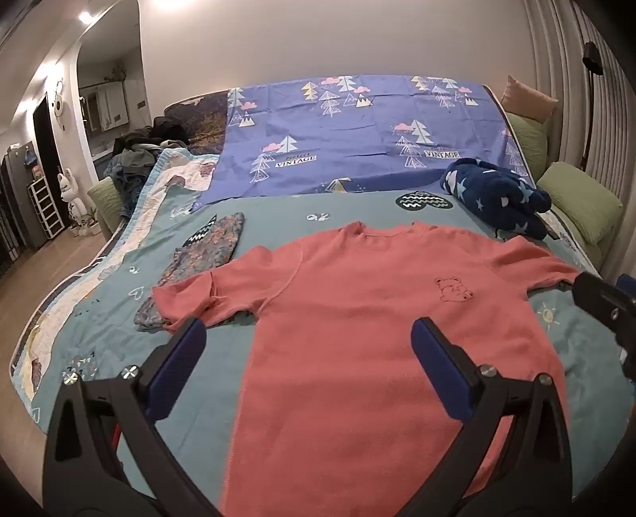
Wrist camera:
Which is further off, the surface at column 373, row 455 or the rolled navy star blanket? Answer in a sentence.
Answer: The farther one is the rolled navy star blanket.
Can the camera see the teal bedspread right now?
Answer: Yes.
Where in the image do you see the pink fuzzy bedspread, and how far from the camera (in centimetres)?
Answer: I'd need a view that shows the pink fuzzy bedspread, and this one doesn't.
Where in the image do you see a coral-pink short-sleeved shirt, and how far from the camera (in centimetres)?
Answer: column 357, row 317, 26.9 centimeters
